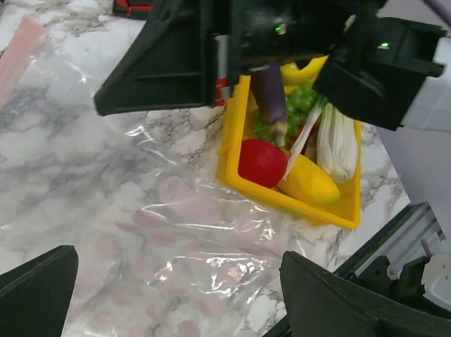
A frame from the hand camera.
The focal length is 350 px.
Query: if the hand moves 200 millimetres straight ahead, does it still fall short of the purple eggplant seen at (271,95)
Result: yep
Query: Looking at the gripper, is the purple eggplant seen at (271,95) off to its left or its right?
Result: right
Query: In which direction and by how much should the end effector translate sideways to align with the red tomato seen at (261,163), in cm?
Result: right 9.9 centimetres
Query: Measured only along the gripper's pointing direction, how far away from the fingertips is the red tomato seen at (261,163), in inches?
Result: 10.5 inches
